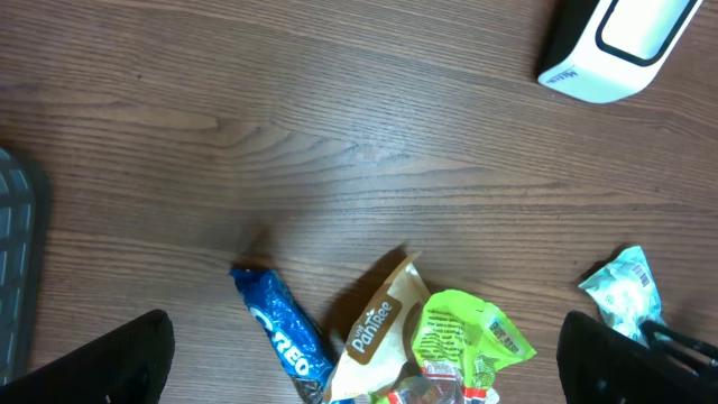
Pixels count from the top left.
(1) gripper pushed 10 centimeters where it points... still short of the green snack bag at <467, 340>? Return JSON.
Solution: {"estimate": true}
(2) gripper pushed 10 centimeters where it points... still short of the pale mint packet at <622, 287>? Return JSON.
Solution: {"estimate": true}
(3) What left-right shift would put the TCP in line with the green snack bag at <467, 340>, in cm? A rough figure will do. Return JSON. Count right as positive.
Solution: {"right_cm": 9}
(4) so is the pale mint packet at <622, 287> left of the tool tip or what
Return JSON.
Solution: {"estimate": false}
